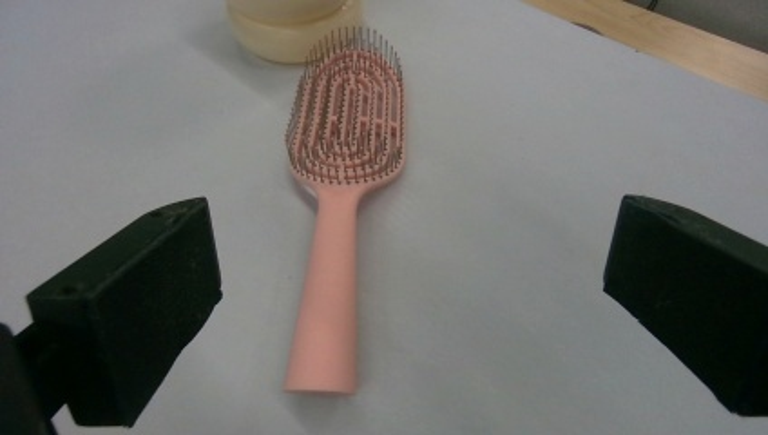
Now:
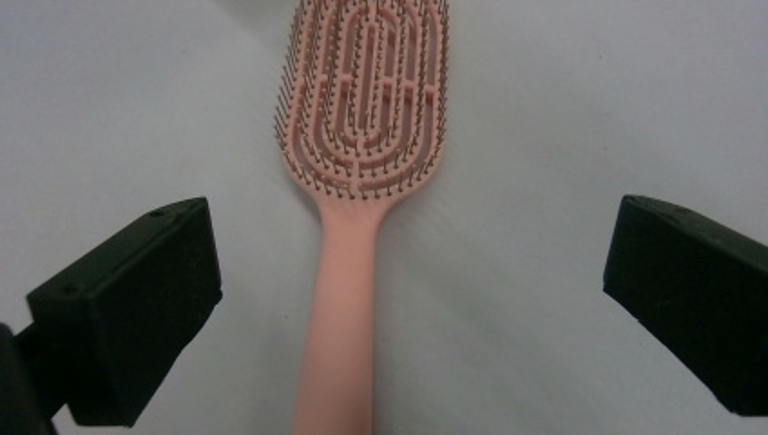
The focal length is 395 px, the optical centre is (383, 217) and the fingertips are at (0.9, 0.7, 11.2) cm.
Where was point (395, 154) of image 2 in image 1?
[370, 160]
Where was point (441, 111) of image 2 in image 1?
[402, 137]
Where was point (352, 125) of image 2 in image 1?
[339, 144]
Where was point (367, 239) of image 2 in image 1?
[350, 210]
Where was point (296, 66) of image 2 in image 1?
[299, 114]
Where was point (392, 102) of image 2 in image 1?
[366, 132]
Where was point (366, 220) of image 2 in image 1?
[349, 196]
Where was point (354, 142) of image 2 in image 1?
[340, 154]
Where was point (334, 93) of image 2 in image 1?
[326, 127]
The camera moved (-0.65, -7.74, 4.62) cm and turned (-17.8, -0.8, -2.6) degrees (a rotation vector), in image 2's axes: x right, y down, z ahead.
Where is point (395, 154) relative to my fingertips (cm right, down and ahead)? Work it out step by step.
In image 1: (370, 160)
Lens distortion: small
Without the rotation = (370, 160) rotated by (17.8, 0.8, 2.6) degrees = (380, 24)
Disparity in y = 24 − 154 = -130 px
Pixels from centre = 24 − 217 = -193 px
Depth = (focal length × move down − pixels from centre × move ahead) ÷ disparity = (395 × (-7.74) − (-193) × 4.62) ÷ (-130) = (-3057.3 − (-891.66)) ÷ (-130) = -2165.64 ÷ (-130) = 16.7 cm
Right of the camera = (x − centre x) × depth ÷ focal length = (395 − 383) × 16.7 ÷ 395 = 0.5 cm
Down from the camera = (y − centre y) × depth ÷ focal length = (154 − 217) × 16.7 ÷ 395 = -2.7 cm
From the fingertips = (right, down, depth) − fingertips = (0.5, -2.7, 16.7) − (0.9, 0.7, 11.2) = (-0.4, -3.4, 5.5) cm
Between the fingers? no
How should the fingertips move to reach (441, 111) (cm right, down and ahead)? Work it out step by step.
In image 1: (402, 137)
Lens distortion: small
Without the rotation = (402, 137) rotated by (17.8, 0.8, 2.6) degrees = (417, -3)
Disparity in y = -3 − 111 = -114 px
Pixels from centre = -3 − 217 = -220 px
Depth = (focal length × move down − pixels from centre × move ahead) ÷ disparity = (395 × (-7.74) − (-220) × 4.62) ÷ (-114) = (-3057.3 − (-1016.4)) ÷ (-114) = -2040.9 ÷ (-114) = 17.9 cm
Right of the camera = (x − centre x) × depth ÷ focal length = (441 − 383) × 17.9 ÷ 395 = 2.6 cm
Down from the camera = (y − centre y) × depth ÷ focal length = (111 − 217) × 17.9 ÷ 395 = -4.8 cm
From the fingertips = (right, down, depth) − fingertips = (2.6, -4.8, 17.9) − (0.9, 0.7, 11.2) = (1.7, -5.5, 6.7) cm
Between the fingers? no
